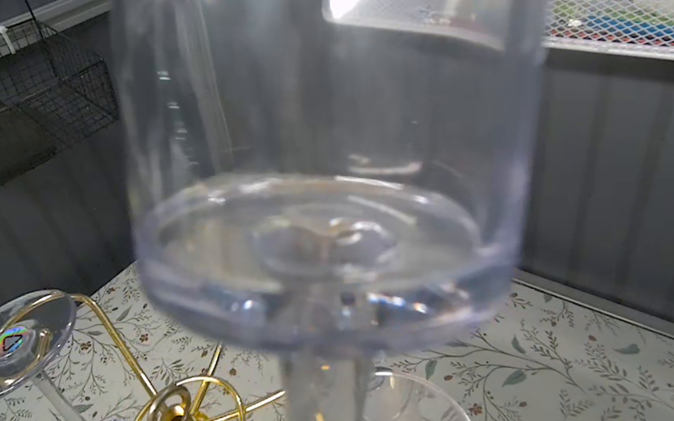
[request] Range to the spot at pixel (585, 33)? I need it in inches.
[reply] The camera is 15.6 inches from the spot at pixel (585, 33).
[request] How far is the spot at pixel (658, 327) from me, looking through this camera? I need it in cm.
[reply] That's 59.8 centimetres.
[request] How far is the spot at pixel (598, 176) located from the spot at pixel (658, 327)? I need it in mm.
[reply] Around 186 millimetres.
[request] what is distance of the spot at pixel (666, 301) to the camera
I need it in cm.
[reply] About 61.5 centimetres from the camera.
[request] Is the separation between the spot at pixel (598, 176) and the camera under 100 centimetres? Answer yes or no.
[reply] Yes.
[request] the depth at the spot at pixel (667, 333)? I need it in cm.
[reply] Roughly 59.2 centimetres.
